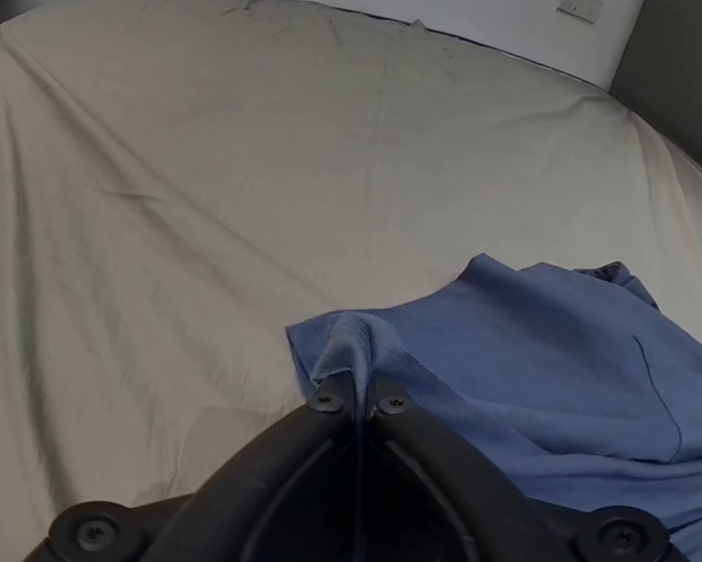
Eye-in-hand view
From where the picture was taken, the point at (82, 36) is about 49.8 centimeters away.
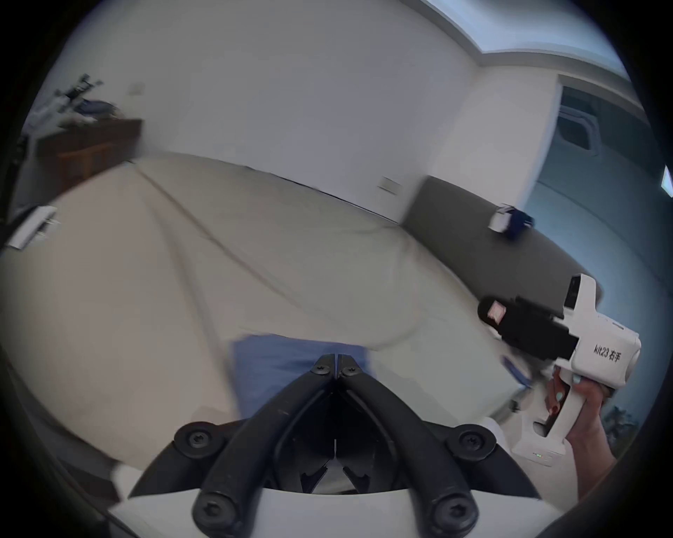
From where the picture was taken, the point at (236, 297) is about 33.6 centimeters away.
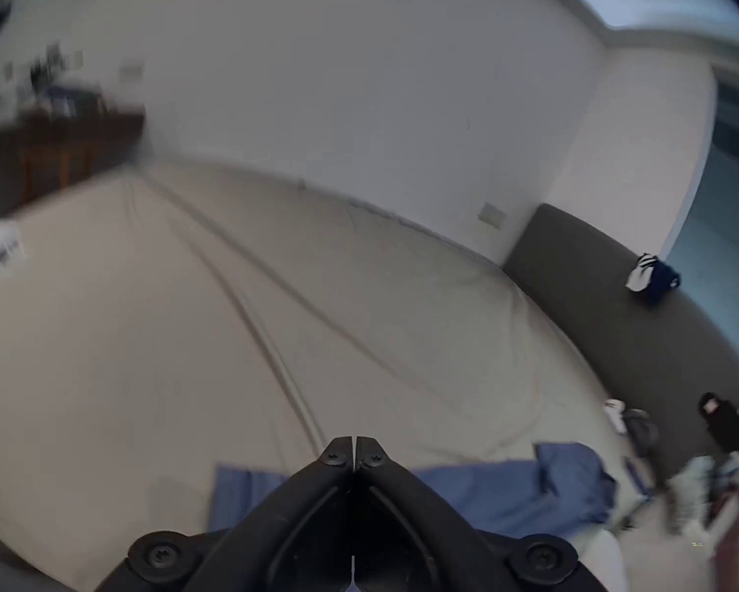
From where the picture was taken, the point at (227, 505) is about 17.6 centimeters away.
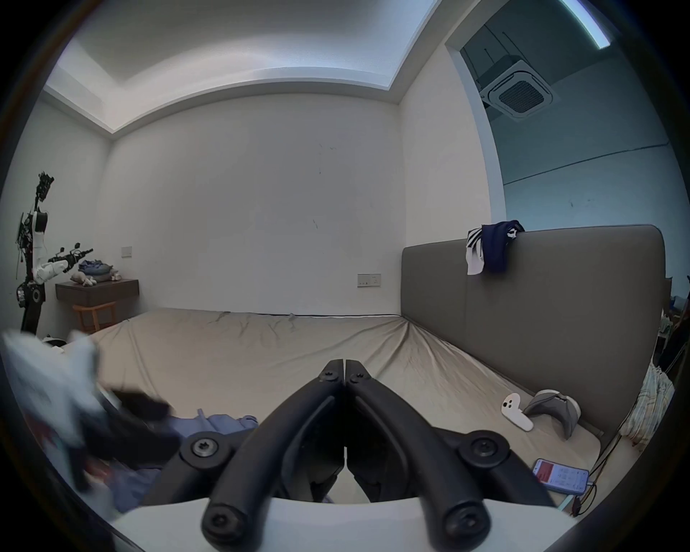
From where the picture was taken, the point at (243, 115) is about 120.9 centimeters away.
